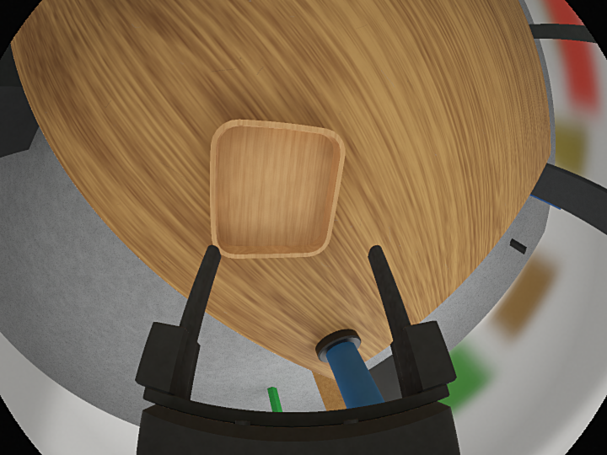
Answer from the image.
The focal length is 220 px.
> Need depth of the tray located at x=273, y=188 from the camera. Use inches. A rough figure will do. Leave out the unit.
9
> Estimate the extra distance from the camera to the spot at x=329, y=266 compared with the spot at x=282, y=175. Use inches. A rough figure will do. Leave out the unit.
3
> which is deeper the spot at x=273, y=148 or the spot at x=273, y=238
spot at x=273, y=238
